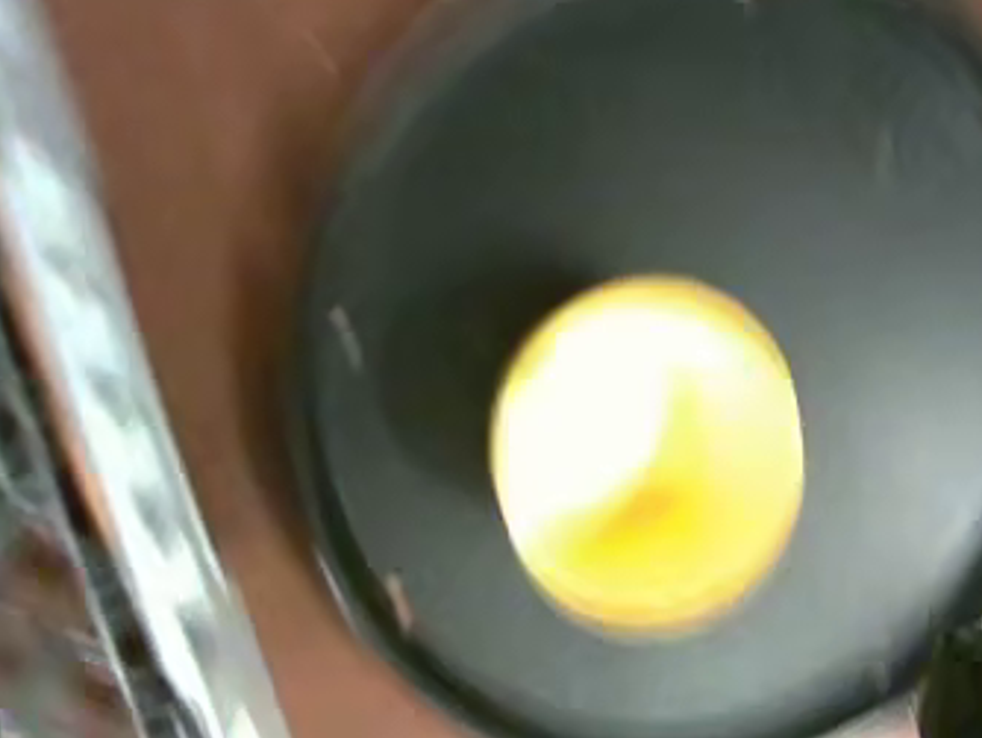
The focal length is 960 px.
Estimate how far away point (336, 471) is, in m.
0.370
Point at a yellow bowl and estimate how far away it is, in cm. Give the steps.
Position in the image: (648, 413)
Edges: (492, 455), (801, 455)
Span in the image = 801 - 492 = 309 px
Physical span: about 11.7 cm
Distance from the camera = focal length * physical span / span in the image = 960 * 11.7 / 309 = 36.3 cm
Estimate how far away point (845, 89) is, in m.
0.396
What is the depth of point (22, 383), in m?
0.330
